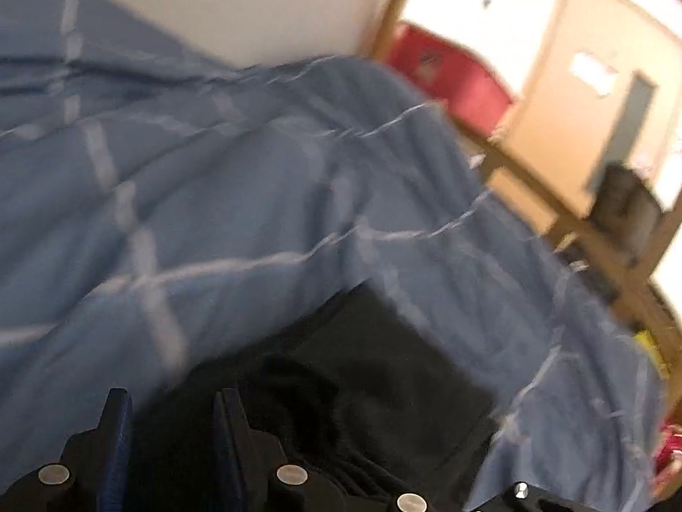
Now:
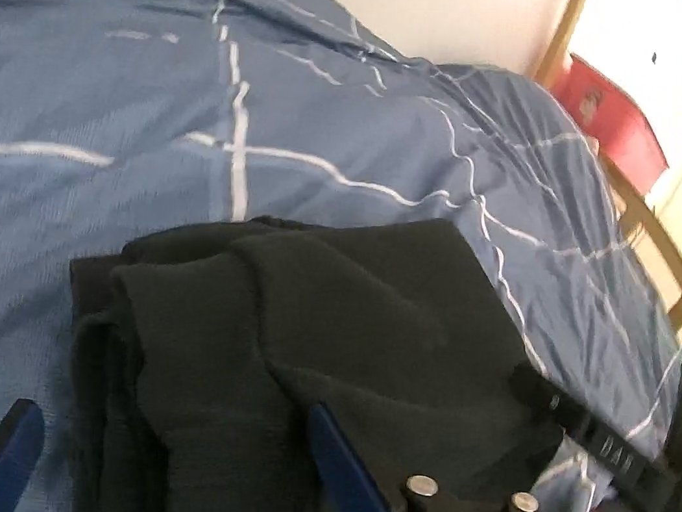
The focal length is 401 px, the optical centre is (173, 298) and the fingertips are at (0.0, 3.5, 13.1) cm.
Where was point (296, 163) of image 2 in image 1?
[205, 274]
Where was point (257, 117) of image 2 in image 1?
[160, 231]
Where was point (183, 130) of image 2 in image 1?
[91, 276]
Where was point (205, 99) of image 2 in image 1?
[96, 223]
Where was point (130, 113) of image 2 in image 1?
[29, 267]
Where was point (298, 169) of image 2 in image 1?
[213, 283]
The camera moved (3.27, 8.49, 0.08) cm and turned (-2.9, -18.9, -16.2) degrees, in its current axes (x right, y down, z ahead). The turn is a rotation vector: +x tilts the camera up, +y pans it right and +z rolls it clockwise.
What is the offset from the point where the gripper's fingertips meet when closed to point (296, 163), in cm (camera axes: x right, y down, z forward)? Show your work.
In image 1: (205, 274)
Lens distortion: too large to triangulate
Estimated depth ≈ 26.6 cm
Right of the camera ≈ 8.8 cm
Down from the camera ≈ -9.7 cm
From the fingertips = (right, down, depth) - fingertips = (8.8, -9.7, 26.6) - (0.0, 3.5, 13.1) = (8.8, -13.2, 13.5) cm
If I closed now, would that point be between the fingertips? no
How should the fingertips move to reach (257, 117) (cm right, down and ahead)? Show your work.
In image 1: (160, 231)
Lens distortion: too large to triangulate
Estimated depth ≈ 27.9 cm
Right of the camera ≈ 6.4 cm
Down from the camera ≈ -13.8 cm
From the fingertips = (right, down, depth) - fingertips = (6.4, -13.8, 27.9) - (0.0, 3.5, 13.1) = (6.4, -17.3, 14.8) cm
If I closed now, would that point be between the fingertips? no
